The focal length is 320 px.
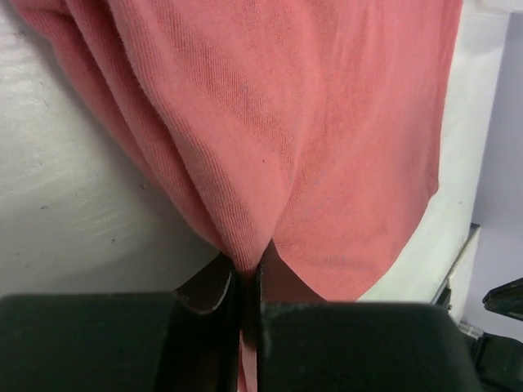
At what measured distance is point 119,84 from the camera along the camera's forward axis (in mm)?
85

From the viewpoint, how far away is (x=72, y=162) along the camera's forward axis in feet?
0.300

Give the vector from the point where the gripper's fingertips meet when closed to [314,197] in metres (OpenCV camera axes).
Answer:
(0.034, -0.025, 0.025)

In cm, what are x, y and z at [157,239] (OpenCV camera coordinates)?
(-4.0, 1.5, 11.8)

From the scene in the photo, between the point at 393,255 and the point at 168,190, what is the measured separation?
0.804 feet

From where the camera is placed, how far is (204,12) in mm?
96

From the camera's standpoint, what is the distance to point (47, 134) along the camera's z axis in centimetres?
8.6

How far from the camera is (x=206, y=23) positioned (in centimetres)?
9.7

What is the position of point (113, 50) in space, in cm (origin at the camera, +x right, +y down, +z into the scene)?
(-4.0, -3.8, 8.2)

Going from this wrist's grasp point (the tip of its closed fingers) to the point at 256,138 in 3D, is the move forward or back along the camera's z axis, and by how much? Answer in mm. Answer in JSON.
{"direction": "back", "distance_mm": 27}

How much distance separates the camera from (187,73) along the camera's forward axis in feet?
0.312

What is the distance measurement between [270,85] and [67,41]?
0.221ft

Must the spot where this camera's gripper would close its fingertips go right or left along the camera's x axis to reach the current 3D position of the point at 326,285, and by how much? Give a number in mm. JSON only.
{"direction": "right", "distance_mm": 47}

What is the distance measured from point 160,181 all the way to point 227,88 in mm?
39

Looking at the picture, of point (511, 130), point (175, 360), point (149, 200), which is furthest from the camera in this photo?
point (511, 130)

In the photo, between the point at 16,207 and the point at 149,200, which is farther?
the point at 149,200

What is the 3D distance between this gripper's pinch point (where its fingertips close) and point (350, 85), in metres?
0.106

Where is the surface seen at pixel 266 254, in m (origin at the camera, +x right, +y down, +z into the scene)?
(0.000, 0.020, 0.114)

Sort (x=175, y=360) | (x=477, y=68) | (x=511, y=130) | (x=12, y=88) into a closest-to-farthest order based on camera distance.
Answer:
(x=175, y=360) < (x=12, y=88) < (x=477, y=68) < (x=511, y=130)

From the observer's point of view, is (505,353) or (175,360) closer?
(175,360)

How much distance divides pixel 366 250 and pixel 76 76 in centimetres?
21.4

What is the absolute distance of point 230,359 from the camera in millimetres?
70

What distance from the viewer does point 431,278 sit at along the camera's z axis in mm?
487

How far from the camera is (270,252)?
11.7cm

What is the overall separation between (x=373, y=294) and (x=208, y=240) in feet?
0.806

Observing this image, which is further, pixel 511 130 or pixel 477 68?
pixel 511 130
